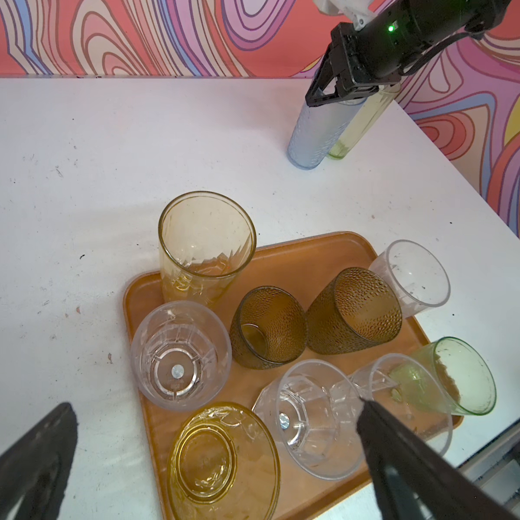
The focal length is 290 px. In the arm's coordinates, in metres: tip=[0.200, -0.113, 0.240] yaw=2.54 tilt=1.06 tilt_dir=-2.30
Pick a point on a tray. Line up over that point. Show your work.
Tray: pixel (297, 266)
Going straight down, the gripper lands at: (160, 446)
Gap right in the picture ≈ 0.176 m
Gap up in the picture ≈ 0.209 m
Picture right, in the arm's axes = (cos(yaw), sin(yaw)) = (cos(2.54), sin(2.54)) = (-0.824, 0.566)
Picture up, in the arm's axes = (-sin(yaw), cos(yaw)) = (-0.566, -0.824)
Move = gap right × picture right + gap up × picture up = 0.176 × (-0.824, 0.566) + 0.209 × (-0.566, -0.824) = (-0.263, -0.073) m
Target = tip + move = (0.200, -0.113) + (-0.263, -0.073) = (-0.063, -0.186) m
Length of the move = √((-0.263)² + (-0.073)²) = 0.273 m
Lined up already (within 0.02 m)? 0.273 ≥ 0.02, so no
